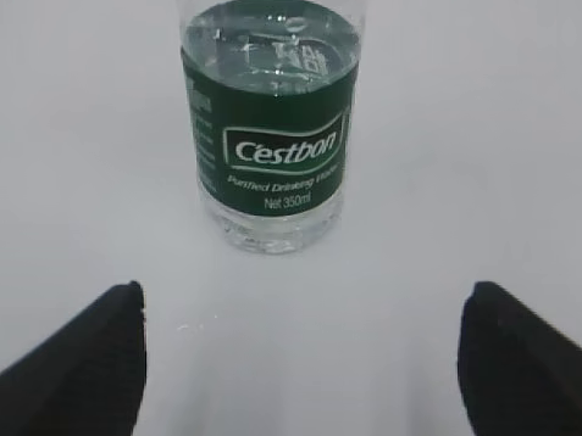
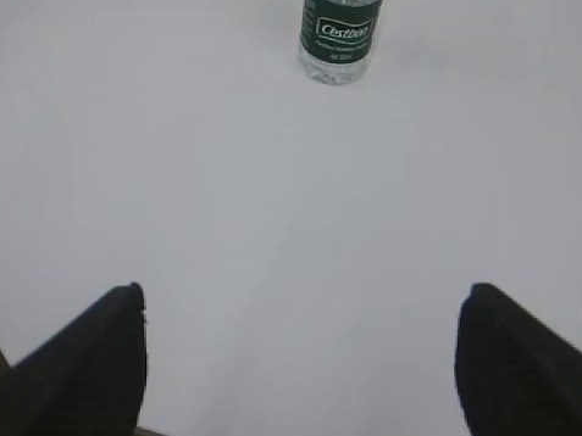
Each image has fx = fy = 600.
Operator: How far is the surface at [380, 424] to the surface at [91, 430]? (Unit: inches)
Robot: 10.4 inches
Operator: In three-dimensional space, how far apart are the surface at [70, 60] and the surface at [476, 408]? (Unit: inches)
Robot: 17.4 inches
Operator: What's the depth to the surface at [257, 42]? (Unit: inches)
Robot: 19.6 inches
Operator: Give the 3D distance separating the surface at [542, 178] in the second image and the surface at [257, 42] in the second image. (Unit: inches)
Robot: 9.9 inches
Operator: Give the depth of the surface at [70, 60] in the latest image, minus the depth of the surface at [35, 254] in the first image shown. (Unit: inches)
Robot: 9.2 inches
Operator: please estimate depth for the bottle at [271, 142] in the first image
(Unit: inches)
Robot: 7.5 inches
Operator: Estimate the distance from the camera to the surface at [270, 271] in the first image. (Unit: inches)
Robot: 9.1 inches
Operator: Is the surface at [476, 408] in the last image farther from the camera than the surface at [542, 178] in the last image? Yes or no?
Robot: no
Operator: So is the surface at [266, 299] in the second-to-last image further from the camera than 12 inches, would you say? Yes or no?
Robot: no
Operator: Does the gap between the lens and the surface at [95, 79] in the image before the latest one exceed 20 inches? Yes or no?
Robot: no
